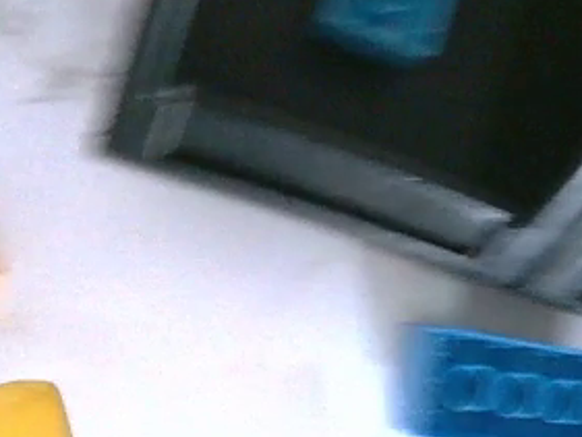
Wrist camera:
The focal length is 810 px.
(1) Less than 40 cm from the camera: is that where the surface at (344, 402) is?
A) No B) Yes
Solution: B) Yes
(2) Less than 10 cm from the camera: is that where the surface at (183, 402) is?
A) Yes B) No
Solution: B) No
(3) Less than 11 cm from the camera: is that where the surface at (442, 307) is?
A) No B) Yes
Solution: A) No
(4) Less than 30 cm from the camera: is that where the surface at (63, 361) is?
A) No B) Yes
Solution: B) Yes
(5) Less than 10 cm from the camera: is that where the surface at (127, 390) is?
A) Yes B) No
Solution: B) No
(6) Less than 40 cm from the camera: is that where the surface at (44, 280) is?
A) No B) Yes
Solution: B) Yes
